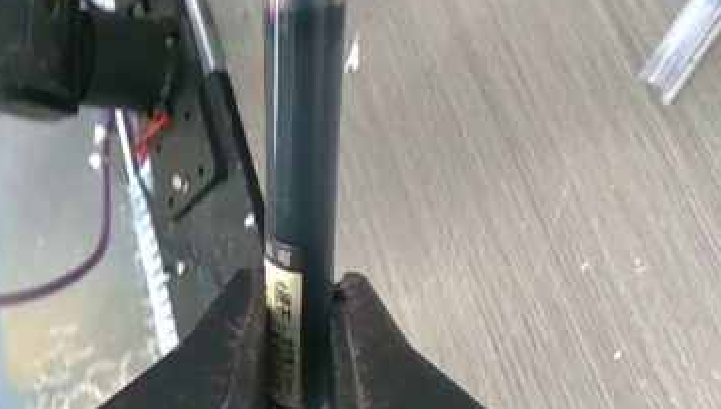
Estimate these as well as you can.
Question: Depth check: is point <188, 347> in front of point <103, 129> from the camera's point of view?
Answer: yes

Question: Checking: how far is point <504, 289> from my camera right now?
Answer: 0.364 meters

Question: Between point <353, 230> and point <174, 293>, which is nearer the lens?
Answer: point <353, 230>

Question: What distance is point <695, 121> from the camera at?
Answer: 0.304 meters

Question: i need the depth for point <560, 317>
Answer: 0.343 meters

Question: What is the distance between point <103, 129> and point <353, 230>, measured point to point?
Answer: 0.282 meters

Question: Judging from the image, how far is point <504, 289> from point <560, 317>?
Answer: 0.029 meters

